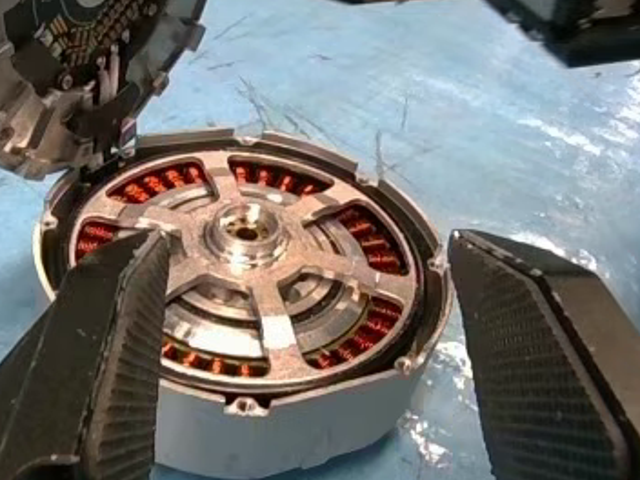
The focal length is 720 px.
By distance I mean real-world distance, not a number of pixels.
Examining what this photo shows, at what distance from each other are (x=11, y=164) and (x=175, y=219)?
0.039 meters

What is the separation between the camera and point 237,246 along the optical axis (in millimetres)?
163

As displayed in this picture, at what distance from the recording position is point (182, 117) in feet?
0.869

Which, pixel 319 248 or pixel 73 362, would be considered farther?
pixel 319 248

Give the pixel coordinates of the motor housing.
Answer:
(244, 333)

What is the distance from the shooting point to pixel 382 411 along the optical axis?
152mm

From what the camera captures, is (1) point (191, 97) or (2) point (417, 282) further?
(1) point (191, 97)

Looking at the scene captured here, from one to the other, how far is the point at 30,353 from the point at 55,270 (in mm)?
88

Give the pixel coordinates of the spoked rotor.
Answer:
(253, 286)

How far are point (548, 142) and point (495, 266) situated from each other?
22.7 cm

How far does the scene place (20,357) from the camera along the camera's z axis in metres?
0.071

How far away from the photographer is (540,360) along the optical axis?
0.081 meters

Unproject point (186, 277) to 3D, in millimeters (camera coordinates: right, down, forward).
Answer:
(-29, 8, 154)

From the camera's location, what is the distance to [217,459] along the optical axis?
140mm

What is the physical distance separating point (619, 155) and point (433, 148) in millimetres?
85

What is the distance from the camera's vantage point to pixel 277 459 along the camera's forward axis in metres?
0.144

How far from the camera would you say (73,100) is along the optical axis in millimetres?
157

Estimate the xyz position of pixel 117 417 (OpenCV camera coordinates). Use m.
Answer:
(-0.020, 0.018, 0.071)

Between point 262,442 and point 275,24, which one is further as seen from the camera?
point 275,24
